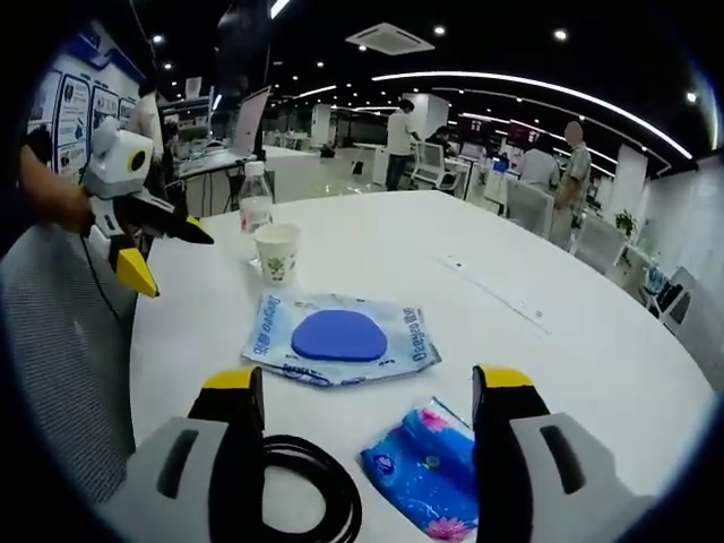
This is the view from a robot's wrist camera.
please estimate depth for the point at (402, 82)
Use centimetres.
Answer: Approx. 465.4 cm.
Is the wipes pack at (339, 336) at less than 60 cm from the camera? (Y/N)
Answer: Y.
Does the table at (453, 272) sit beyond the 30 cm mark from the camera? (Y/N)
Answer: Y.
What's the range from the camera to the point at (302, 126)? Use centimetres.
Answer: Approx. 523.1 cm.
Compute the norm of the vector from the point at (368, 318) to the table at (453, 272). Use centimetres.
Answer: Approx. 23.7 cm.
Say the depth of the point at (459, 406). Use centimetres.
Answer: Approx. 21.2 cm.
